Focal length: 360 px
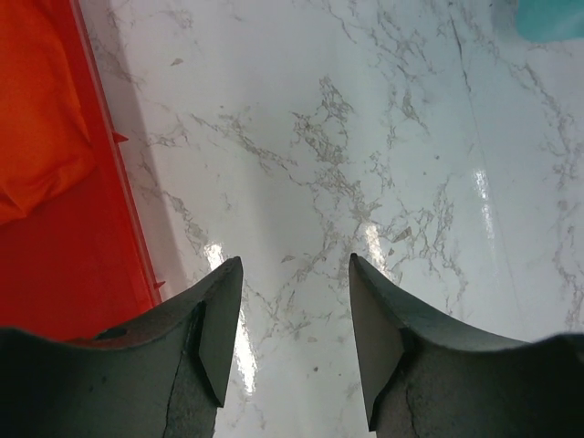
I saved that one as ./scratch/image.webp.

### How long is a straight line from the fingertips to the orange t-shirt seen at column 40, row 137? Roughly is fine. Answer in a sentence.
The Euclidean distance from the gripper fingertips to the orange t-shirt seen at column 40, row 137 is 29cm.

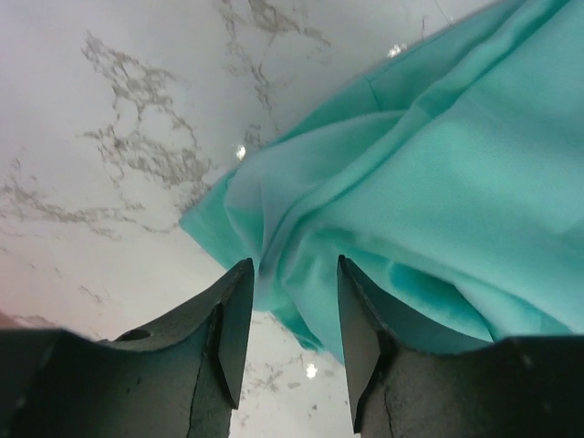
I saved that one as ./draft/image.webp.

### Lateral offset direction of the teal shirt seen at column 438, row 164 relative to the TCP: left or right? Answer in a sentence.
With respect to the fingers, the teal shirt seen at column 438, row 164 is located on the right.

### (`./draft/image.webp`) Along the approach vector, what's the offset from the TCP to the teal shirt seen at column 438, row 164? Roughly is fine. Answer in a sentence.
Moving straight along its axis, the tool tip reaches the level of the teal shirt seen at column 438, row 164 after 4cm.

